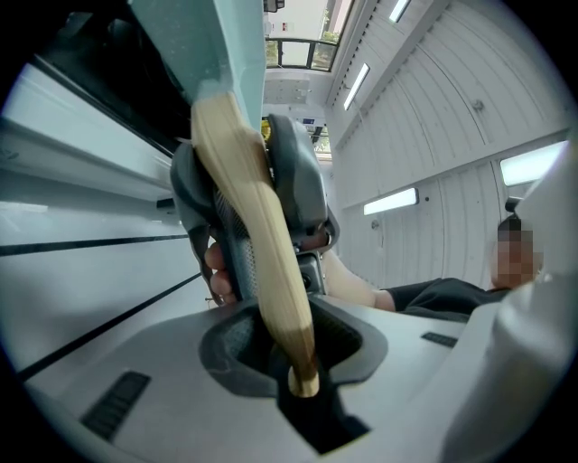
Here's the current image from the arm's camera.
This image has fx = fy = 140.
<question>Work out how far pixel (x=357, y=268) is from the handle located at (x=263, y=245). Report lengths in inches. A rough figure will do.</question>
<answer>129 inches</answer>
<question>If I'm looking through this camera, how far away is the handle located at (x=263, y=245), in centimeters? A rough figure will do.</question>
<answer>7 centimeters</answer>
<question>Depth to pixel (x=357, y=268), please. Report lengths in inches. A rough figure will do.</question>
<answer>112 inches</answer>
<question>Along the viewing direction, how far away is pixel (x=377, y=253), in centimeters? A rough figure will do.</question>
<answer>224 centimeters</answer>
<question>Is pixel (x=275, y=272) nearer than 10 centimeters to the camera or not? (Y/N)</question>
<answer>Y</answer>
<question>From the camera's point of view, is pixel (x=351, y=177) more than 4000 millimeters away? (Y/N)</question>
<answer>N</answer>
